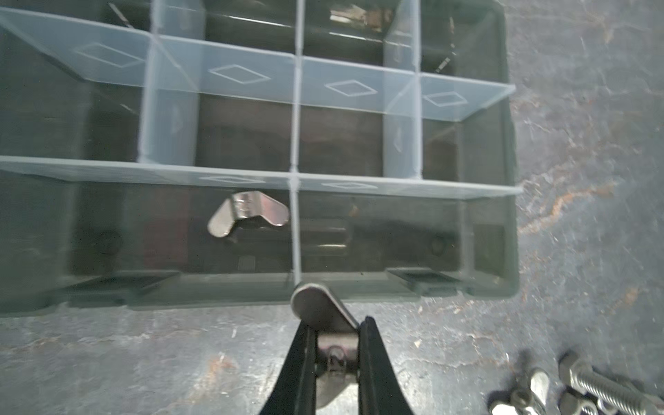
[request] At what distance from the camera does the point at 72,241 appear?
A: 11.3 inches
B: 3.2 inches
C: 1.7 inches
D: 6.0 inches
[reply] D
[request] How far back from the lens is the box located at 503,233?
A: 12.7 inches
B: 9.0 inches
C: 6.4 inches
[reply] C
[request] What's the depth to the point at 323,276?
A: 3.2 inches
B: 6.9 inches
[reply] B
